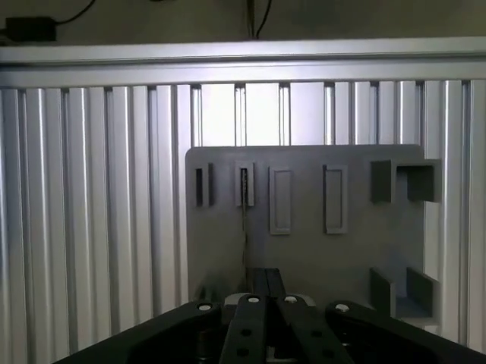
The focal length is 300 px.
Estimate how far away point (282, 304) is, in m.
0.11
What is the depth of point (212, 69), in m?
0.27
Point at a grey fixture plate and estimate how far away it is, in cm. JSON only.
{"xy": [324, 227], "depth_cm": 25.9}
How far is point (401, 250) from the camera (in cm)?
25.9
